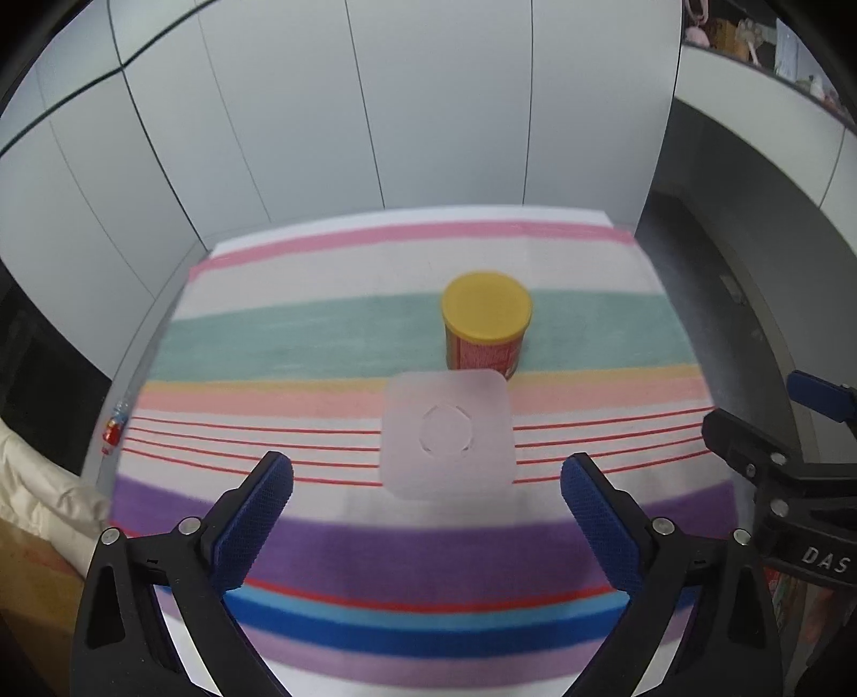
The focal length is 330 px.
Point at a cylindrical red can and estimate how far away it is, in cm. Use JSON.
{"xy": [485, 334], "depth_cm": 18.5}
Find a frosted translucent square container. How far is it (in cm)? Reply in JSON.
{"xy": [447, 431], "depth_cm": 19.2}
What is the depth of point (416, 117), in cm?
74.4
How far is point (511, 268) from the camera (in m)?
0.298
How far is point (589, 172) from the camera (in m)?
0.805
